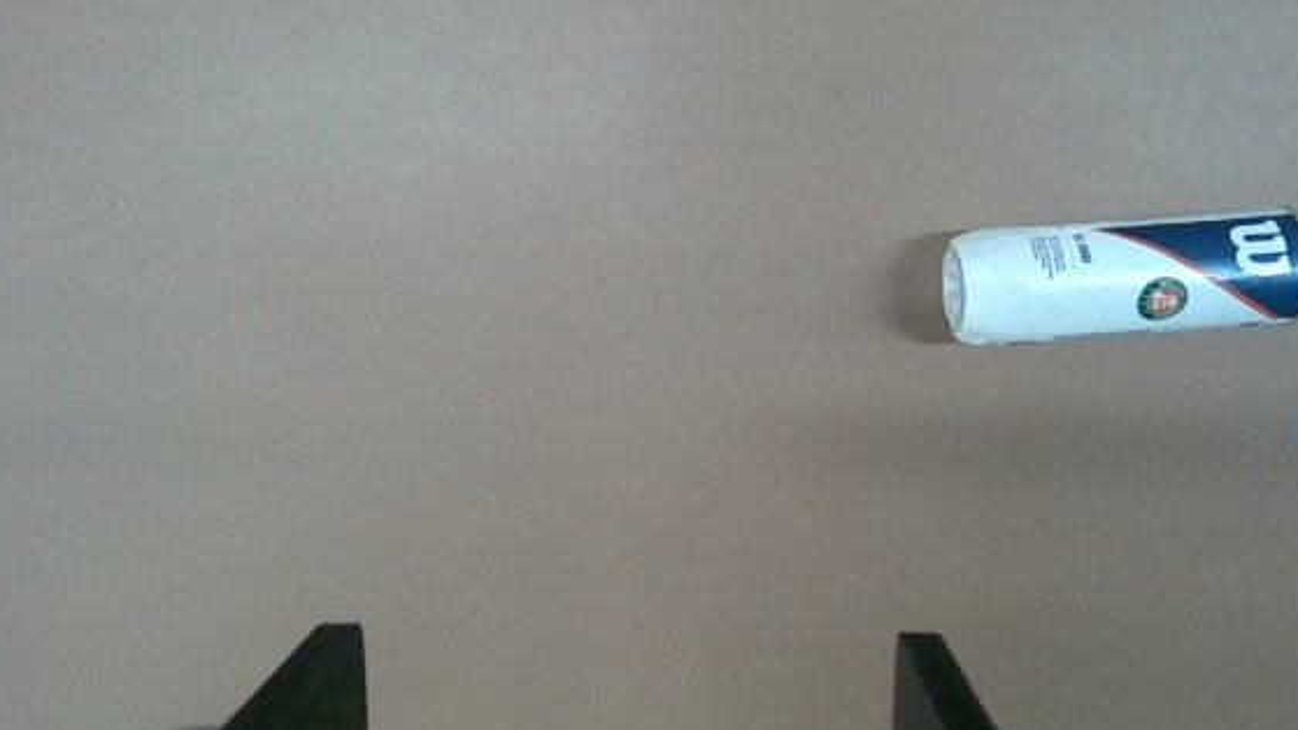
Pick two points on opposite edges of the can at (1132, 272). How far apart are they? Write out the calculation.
Actual span ≈ 6.8 cm
Opposite edges: (1129, 221), (1136, 330)
Span in the image = √((1136 - 1129)² + (330 - 221)²) = 109 px
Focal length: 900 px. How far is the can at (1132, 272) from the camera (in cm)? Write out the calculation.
Distance = focal length × actual span / span in the image = 900 × 6.8 / 109 = 56.1 cm
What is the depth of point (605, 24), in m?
0.600
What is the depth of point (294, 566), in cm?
67.5
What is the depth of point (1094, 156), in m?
0.603
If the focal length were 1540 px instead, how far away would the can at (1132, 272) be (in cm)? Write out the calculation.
Distance = focal length × actual span / span in the image = 1540 × 6.8 / 109 = 96.1 cm
